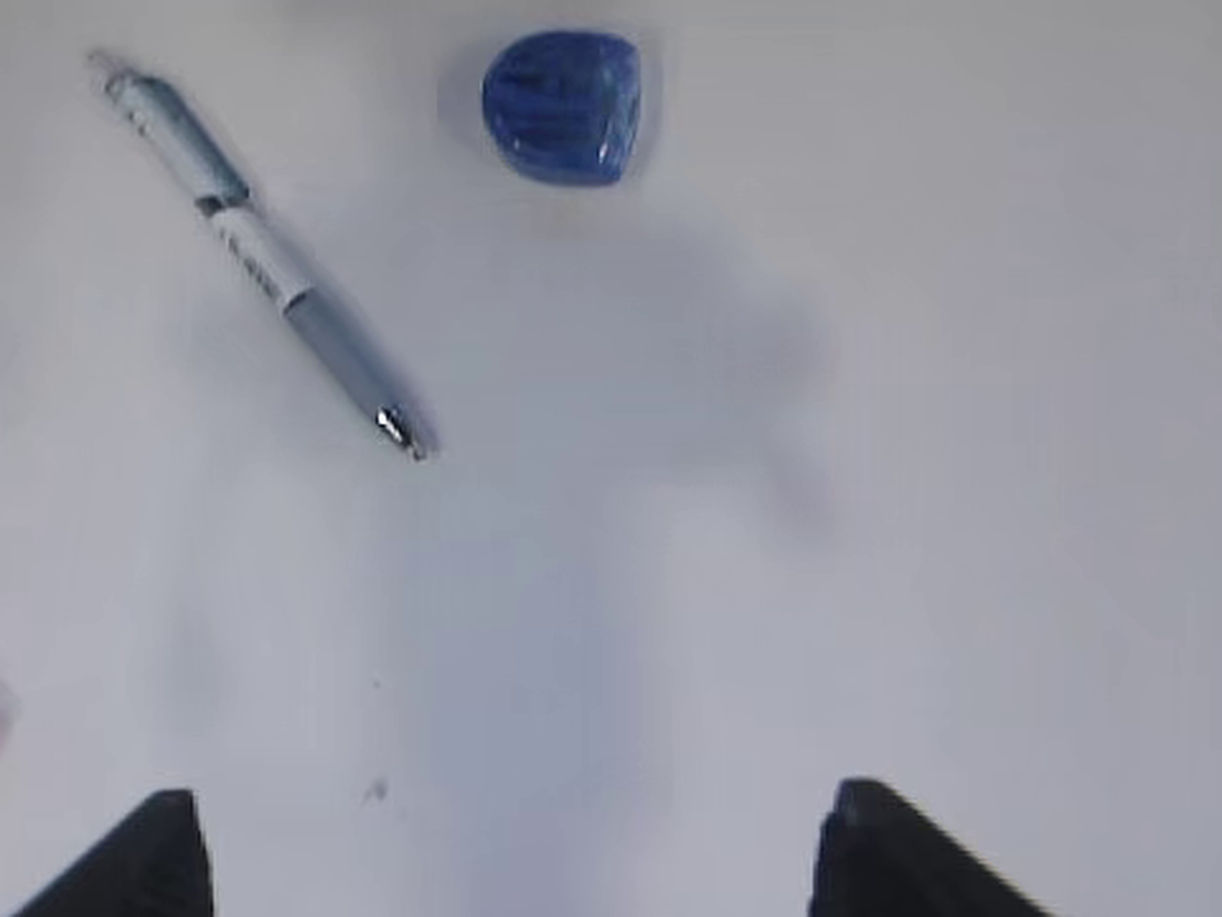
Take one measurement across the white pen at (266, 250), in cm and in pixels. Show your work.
True size ≈ 14.7 cm
Edges: (111, 56), (425, 448)
Size in the image = √((425 - 111)² + (448 - 56)²) = 502 px
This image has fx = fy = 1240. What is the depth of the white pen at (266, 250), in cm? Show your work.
Distance from the camera = focal length × true size / size in the image = 1240 × 14.7 / 502 = 36.3 cm
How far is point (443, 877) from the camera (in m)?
0.35
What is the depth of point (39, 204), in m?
0.36
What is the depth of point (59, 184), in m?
0.36
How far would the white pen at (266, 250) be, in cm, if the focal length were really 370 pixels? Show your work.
Distance from the camera = focal length × true size / size in the image = 370 × 14.7 / 502 = 10.8 cm
